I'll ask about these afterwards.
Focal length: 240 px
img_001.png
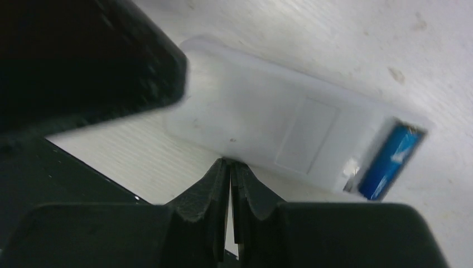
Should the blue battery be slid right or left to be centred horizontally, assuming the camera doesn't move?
Left.
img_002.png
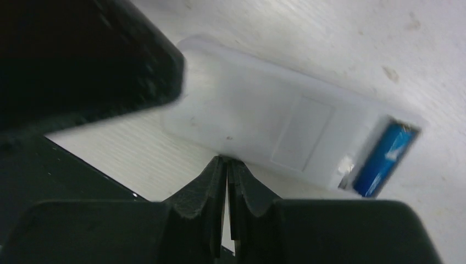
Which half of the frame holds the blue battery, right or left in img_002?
Right.
